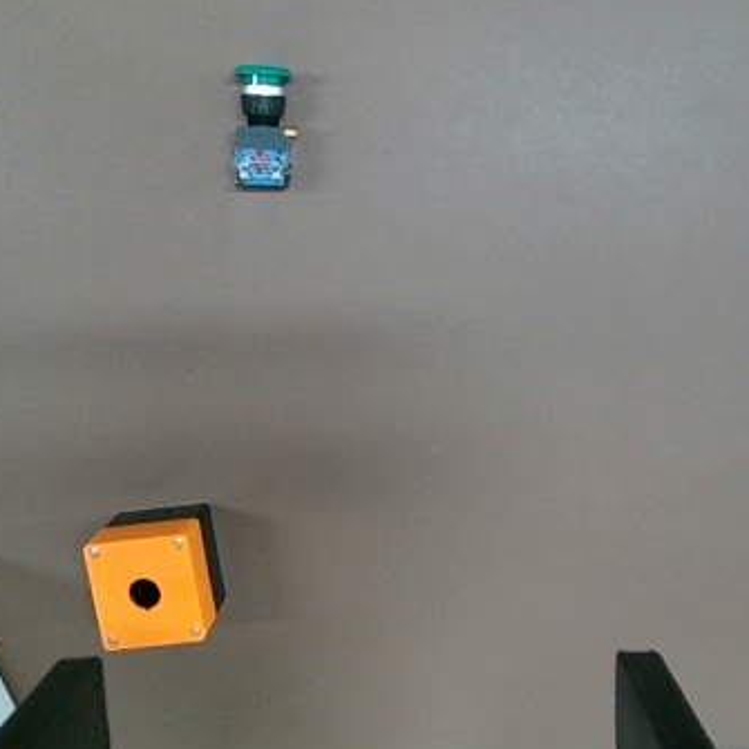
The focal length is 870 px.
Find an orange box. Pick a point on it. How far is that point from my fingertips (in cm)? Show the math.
Where the fingertips would meet: at (362, 669), depth ≈ 16.4 cm
Orange box: at (153, 564), depth ≈ 59.0 cm
Ahead = object depth - fingertip depth = 59.0 - 16.4 = 42.6 cm
Right of the fingertips ≈ -17.1 cm
Down from the fingertips ≈ 8.4 cm
Straight-line distance = sqrt(ahead^2 + right^2 + down^2) = sqrt(42.6^2 + (-17.1)^2 + 8.4^2) = 46.7 cm
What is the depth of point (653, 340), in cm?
61.5
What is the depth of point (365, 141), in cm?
59.4
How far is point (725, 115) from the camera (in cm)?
58.4
